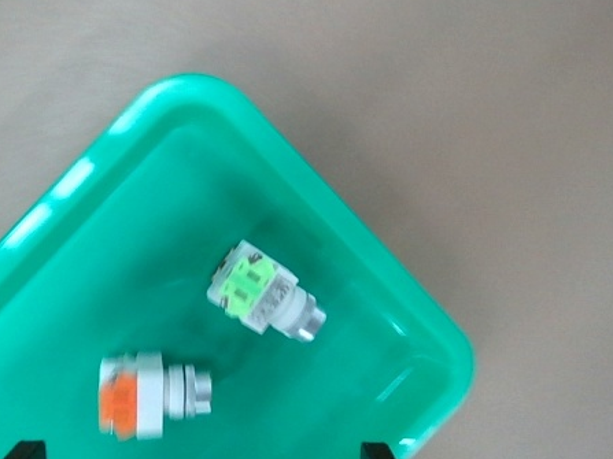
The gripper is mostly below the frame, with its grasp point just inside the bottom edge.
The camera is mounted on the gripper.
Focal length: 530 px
Prompt: In 3D, how far are the fingertips from the green tray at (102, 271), in meters? No need to be exact.
Response: 0.16

